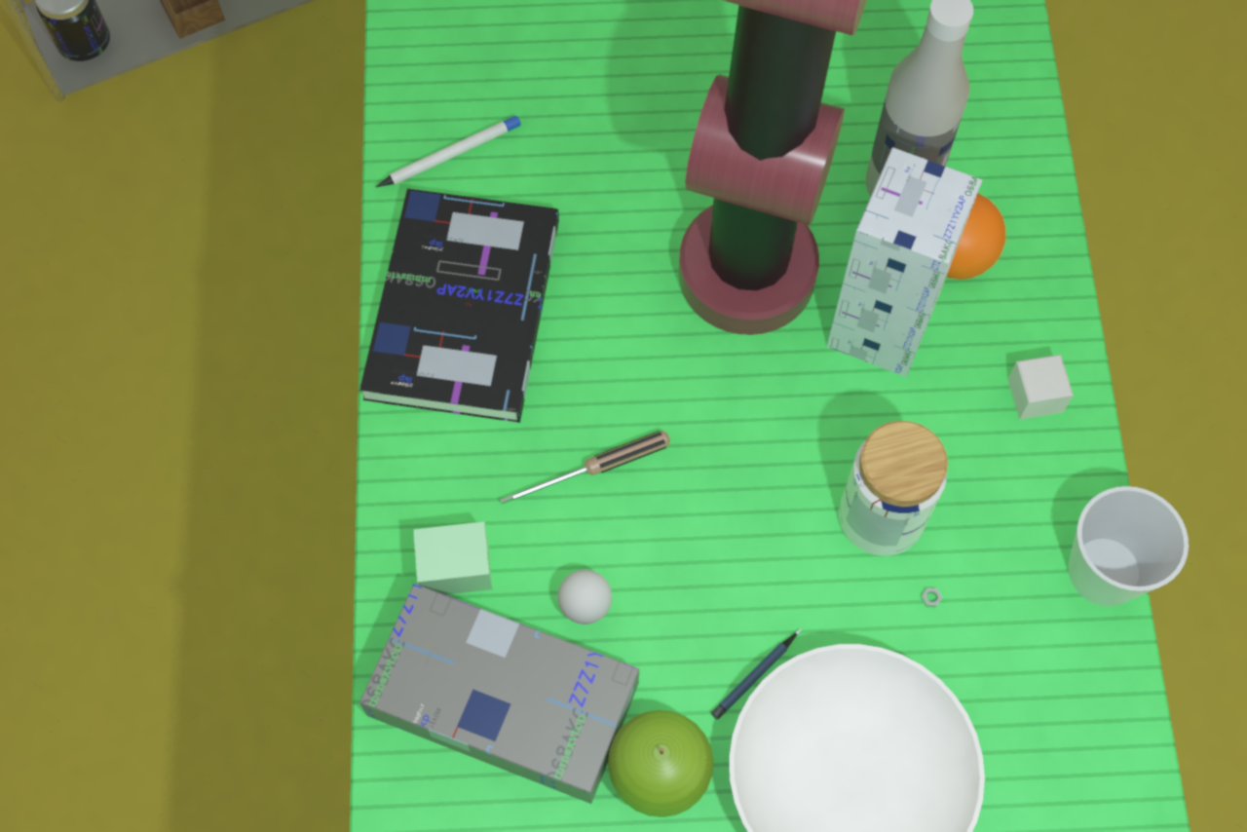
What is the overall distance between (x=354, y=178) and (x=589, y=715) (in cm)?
121.2

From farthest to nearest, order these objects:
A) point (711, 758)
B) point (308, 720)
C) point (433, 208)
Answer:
point (308, 720) > point (433, 208) > point (711, 758)

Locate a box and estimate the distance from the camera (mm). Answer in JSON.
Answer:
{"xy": [900, 260], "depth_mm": 1171}

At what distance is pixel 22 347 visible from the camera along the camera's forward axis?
2118 mm

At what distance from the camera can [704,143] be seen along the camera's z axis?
1.15 meters

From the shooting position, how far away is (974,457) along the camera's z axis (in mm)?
1294

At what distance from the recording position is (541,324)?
1339 millimetres

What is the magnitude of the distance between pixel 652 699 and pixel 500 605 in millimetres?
133

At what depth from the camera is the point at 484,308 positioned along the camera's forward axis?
1.32 metres

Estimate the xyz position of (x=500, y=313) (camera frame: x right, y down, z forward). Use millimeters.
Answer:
(-97, -80, 1321)

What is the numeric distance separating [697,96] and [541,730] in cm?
56.3

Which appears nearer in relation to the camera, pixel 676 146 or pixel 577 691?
pixel 577 691

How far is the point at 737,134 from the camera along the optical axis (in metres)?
1.14

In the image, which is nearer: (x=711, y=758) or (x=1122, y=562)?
(x=711, y=758)

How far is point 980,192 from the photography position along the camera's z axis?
4.551ft

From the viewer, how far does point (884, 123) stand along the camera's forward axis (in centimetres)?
129.7

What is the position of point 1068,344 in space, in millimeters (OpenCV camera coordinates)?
(351, -57, 1332)

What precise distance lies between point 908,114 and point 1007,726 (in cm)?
45.4

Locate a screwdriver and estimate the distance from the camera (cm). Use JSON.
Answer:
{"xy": [607, 460], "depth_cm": 127.8}
